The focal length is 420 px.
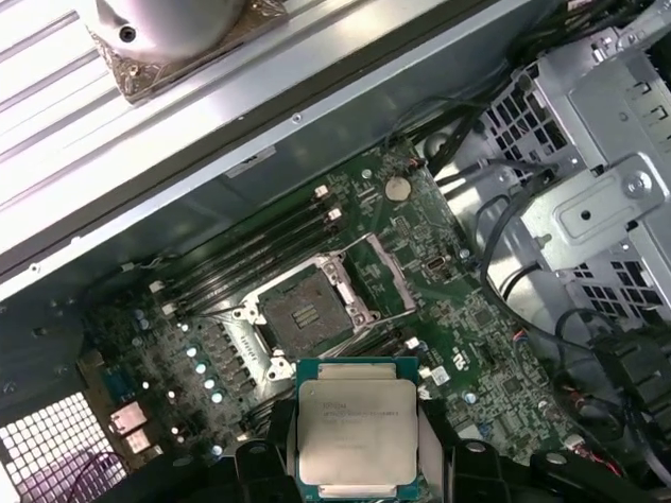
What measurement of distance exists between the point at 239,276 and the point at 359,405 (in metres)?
0.204

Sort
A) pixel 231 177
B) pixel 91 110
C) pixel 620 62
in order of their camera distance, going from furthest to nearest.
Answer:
pixel 91 110, pixel 620 62, pixel 231 177

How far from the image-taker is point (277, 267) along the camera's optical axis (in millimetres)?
336

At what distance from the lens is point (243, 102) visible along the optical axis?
14.55 inches

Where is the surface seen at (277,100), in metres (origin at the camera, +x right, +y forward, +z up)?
(-0.026, 0.191, 0.068)

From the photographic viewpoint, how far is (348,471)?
0.496 feet

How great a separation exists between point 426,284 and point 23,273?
0.261 m

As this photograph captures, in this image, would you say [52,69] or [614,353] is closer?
[614,353]

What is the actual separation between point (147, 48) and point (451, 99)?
0.249 metres

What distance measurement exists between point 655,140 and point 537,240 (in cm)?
9.6

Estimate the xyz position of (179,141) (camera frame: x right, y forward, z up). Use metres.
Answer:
(-0.137, 0.368, 0.096)

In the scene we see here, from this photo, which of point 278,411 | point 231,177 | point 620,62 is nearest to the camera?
point 278,411

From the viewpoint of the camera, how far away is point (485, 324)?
33.5 centimetres

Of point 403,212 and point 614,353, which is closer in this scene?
point 614,353

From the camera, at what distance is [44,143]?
1.203 ft

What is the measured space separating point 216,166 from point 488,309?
0.244m

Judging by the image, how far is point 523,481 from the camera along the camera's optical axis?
0.345ft

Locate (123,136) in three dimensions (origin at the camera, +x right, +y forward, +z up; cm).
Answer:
(-18.7, 36.8, 10.1)

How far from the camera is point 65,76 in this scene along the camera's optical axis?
0.371 meters

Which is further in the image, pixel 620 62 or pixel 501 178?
pixel 501 178

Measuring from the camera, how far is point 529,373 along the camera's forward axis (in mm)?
334

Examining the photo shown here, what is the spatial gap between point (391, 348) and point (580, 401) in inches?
6.03

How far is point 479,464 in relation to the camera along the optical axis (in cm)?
10.4
